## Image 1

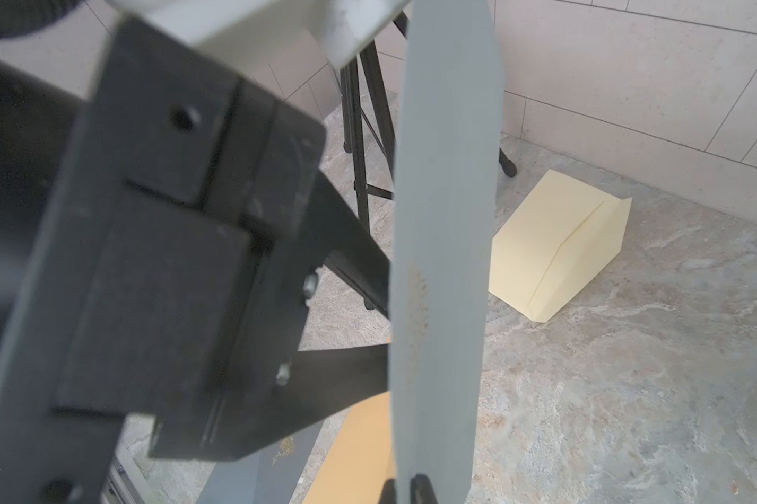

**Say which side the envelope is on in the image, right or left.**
right

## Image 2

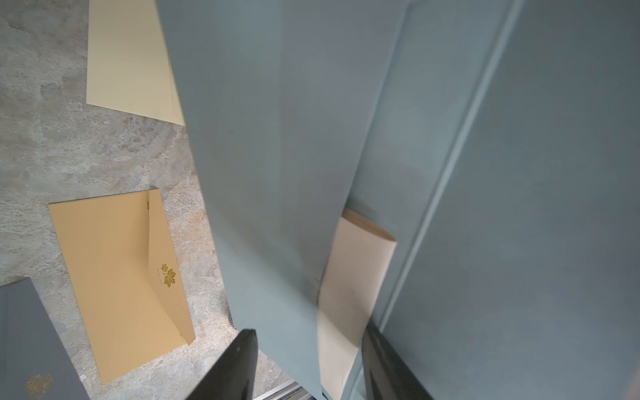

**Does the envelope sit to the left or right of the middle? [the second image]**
left

